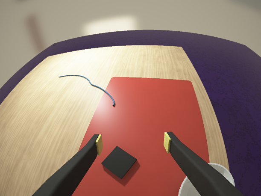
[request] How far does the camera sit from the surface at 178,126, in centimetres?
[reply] Somewhere near 26.4 centimetres.
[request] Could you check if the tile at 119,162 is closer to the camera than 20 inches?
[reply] yes
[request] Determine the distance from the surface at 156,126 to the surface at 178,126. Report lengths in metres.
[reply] The distance is about 0.055 metres.
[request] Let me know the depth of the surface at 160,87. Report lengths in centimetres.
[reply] 37.4 centimetres.
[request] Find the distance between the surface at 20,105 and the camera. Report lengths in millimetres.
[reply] Around 378 millimetres.
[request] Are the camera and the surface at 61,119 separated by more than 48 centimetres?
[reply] no
